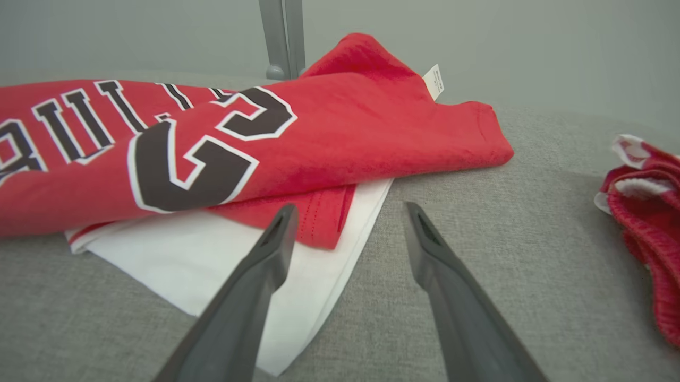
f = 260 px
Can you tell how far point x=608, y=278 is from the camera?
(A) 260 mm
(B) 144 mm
B
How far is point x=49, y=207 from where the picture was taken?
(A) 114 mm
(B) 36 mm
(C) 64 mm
A
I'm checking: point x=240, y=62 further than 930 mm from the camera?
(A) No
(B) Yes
A
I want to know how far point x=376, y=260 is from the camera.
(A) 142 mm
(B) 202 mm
A
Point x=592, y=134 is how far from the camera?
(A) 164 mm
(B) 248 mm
B
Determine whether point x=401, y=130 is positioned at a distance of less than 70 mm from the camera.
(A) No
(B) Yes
A
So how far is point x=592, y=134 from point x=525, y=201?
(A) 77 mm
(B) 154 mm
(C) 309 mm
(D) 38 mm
B
